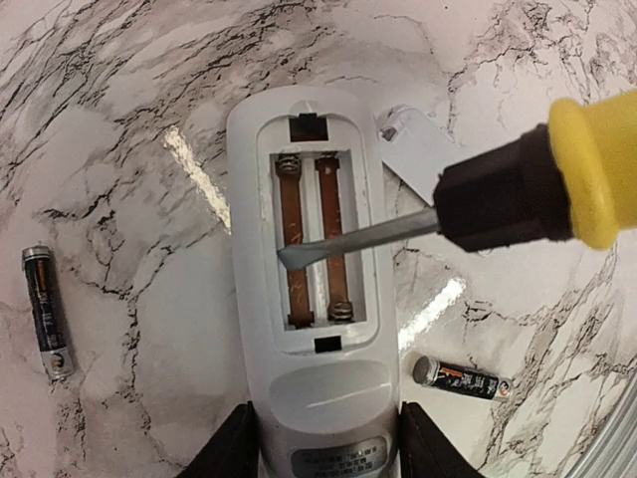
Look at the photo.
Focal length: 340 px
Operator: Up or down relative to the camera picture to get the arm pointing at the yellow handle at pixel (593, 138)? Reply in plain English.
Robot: Up, as the camera sees it.
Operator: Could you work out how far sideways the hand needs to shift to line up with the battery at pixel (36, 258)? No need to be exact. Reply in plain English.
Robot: Just about 10 cm to the left.
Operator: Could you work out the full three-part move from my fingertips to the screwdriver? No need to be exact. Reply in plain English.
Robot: Approximately 2 cm to the right, 8 cm up and 3 cm back.
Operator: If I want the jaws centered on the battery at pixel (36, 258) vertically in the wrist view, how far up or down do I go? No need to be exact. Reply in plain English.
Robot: Estimate: 5 cm up.
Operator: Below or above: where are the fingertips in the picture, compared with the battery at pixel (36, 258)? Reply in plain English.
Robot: The fingertips appear below the battery at pixel (36, 258) in the picture.
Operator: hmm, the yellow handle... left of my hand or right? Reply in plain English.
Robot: Looks like right.
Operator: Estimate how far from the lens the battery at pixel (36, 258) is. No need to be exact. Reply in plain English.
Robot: 8 cm, roughly.
